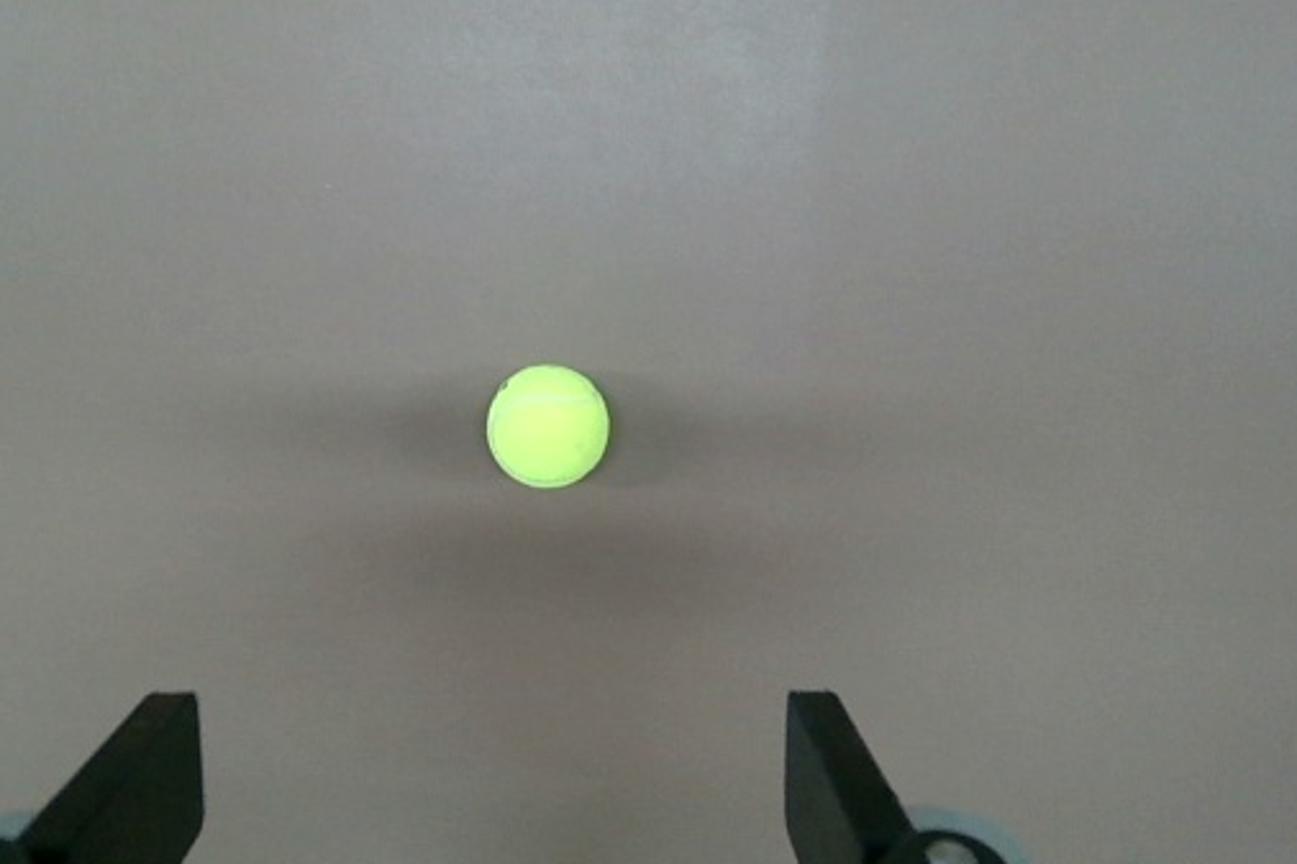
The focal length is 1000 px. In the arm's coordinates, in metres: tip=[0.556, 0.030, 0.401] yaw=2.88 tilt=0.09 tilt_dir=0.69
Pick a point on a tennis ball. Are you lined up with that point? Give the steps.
Tennis ball: pixel (547, 414)
Going straight down, the gripper lands at: (577, 333)
Gap right in the image: about -0.010 m
Gap up in the image: about -0.017 m
Image right, in the arm's axes = (cos(yaw), sin(yaw)) = (cos(2.88), sin(2.88)) = (-0.966, 0.259)
Image up, in the arm's axes = (-sin(yaw), cos(yaw)) = (-0.259, -0.966)
Move = gap right * image right + gap up * image up = -0.010 * (-0.966, 0.259) + (-0.017) * (-0.259, -0.966) = (0.014, 0.014) m
New position = tip + move = (0.556, 0.030) + (0.014, 0.014) = (0.570, 0.044) m
Distance to move = sqrt(0.014^2 + 0.014^2) = 0.01980 m
Lined up (within 0.02 m)? 0.01980 < 0.02, so yes
